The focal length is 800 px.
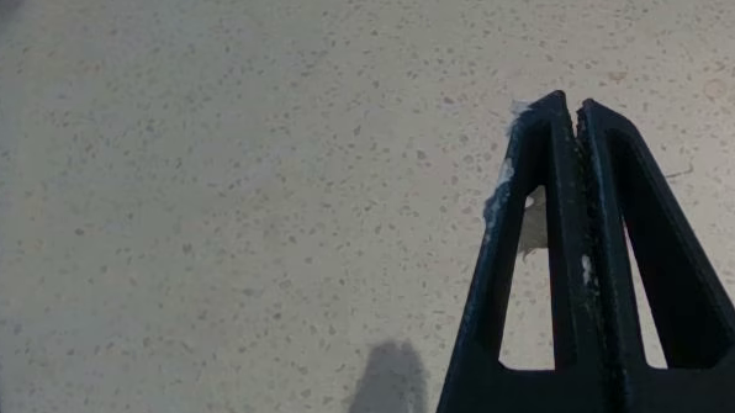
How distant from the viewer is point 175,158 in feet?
1.31

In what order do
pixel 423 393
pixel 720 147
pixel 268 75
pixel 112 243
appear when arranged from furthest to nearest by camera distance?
1. pixel 268 75
2. pixel 112 243
3. pixel 720 147
4. pixel 423 393

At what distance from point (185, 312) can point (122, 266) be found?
0.125ft

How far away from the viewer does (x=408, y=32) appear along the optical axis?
0.41 m

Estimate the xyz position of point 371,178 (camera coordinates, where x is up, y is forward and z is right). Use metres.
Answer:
(0.013, 0.378, 0.003)

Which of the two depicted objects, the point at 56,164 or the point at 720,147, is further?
the point at 56,164

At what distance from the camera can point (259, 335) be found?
35.5cm

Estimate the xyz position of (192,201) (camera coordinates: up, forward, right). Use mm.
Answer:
(3, 388, -78)

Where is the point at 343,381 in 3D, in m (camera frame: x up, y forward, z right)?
(-0.072, 0.341, -0.008)

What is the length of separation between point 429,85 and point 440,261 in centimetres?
9.3

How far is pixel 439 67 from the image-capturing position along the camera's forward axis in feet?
1.31

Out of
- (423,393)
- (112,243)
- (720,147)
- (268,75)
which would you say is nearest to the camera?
(423,393)

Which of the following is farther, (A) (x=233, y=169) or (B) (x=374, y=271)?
(A) (x=233, y=169)

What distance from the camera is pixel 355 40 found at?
0.41 m

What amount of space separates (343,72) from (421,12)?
0.05 metres

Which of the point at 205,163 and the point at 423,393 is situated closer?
the point at 423,393

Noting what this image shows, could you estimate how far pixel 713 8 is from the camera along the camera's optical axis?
39.0 centimetres

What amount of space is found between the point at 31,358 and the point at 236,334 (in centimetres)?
8.7

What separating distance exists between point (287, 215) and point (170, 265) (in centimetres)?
5.5

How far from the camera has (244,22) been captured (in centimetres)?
42.8

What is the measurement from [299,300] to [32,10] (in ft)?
0.74

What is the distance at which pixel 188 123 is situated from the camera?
40.6 centimetres

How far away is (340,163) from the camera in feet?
1.26
